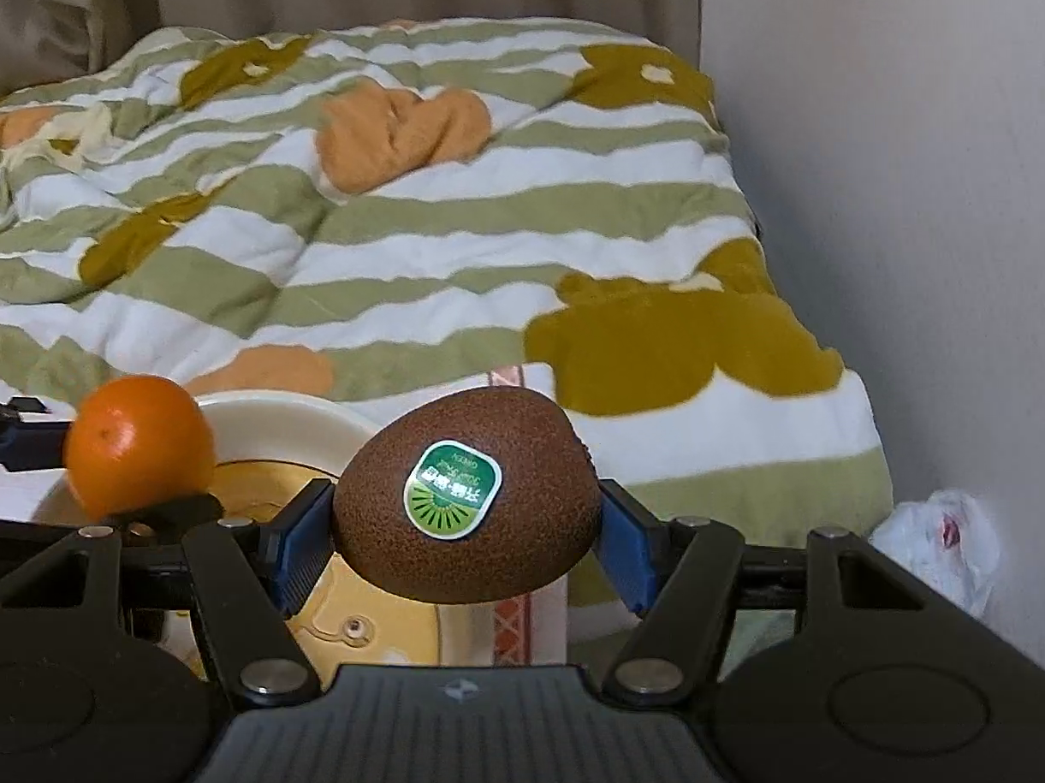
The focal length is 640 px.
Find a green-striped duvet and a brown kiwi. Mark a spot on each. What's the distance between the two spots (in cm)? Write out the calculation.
Green-striped duvet: at (280, 225), depth ≈ 66.4 cm
Brown kiwi: at (466, 507), depth ≈ 11.8 cm
Offset across the image ≈ 24.8 cm
Depth offset = 66.4 - 11.8 = 54.6 cm
Total distance = sqrt(offset across the image^2 + depth offset^2) = sqrt(24.8^2 + 54.6^2) = 60.0 cm
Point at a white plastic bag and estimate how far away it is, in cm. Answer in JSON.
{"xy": [939, 533], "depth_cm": 45.2}
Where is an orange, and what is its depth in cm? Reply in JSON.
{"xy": [140, 447], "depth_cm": 19.5}
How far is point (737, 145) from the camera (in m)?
0.98
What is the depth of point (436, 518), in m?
0.12
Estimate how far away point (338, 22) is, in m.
1.21
